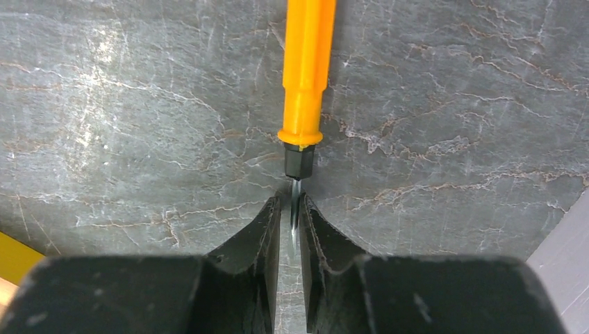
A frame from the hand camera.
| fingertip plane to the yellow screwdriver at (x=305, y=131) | 1.1 cm |
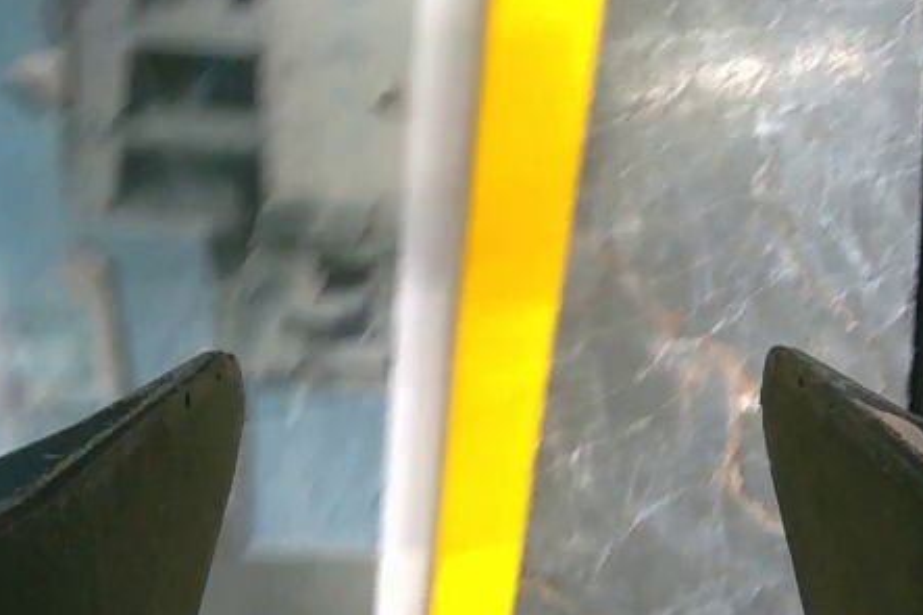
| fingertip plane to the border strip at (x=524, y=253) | 4.8 cm |
